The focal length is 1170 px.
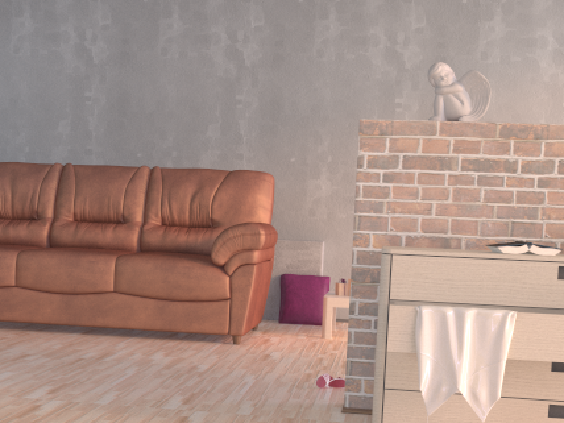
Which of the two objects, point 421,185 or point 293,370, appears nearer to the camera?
point 421,185

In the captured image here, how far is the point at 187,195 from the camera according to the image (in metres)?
6.96

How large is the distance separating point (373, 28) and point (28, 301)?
3.04 metres

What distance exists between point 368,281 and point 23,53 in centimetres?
462

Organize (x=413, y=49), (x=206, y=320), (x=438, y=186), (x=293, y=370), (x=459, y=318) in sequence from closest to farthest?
(x=459, y=318) < (x=438, y=186) < (x=293, y=370) < (x=206, y=320) < (x=413, y=49)

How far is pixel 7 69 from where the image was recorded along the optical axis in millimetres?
8130

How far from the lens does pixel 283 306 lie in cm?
758

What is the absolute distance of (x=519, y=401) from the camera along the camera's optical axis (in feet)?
12.3

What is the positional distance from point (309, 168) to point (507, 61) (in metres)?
1.43

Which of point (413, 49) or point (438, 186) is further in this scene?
point (413, 49)

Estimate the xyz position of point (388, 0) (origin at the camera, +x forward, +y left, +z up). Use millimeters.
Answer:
(7885, -677, 1365)

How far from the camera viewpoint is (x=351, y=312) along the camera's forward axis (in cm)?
425

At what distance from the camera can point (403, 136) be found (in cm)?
424

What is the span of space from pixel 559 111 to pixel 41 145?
3.45m

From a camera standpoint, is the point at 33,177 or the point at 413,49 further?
the point at 413,49

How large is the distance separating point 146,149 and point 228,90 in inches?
27.0

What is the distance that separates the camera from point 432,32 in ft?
25.8

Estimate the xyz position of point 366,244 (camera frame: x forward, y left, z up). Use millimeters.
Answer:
(4246, -300, -120)

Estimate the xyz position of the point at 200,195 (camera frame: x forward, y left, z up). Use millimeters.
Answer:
(6956, 482, 94)

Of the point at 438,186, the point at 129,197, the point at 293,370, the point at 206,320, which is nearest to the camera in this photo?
the point at 438,186

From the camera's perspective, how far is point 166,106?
8.02 m

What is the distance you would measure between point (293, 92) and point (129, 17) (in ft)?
4.05

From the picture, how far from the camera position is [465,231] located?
166 inches
